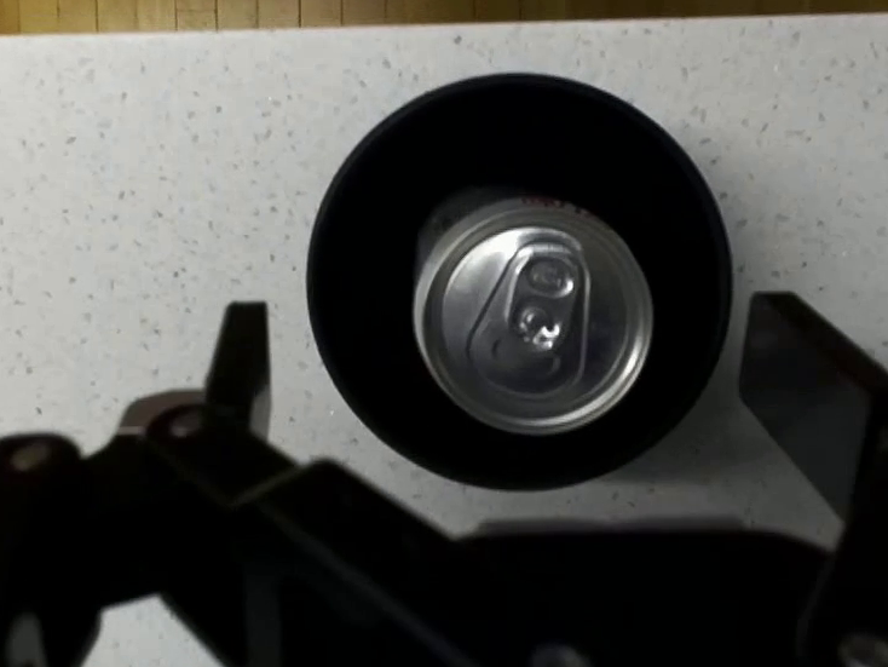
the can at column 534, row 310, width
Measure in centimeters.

~6.5 cm

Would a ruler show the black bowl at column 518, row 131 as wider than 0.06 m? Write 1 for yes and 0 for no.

1

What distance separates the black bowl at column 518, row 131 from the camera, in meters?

~0.291 m

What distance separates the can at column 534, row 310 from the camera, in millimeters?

~241 mm

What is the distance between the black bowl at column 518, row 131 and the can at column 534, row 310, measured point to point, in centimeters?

~7.5 cm

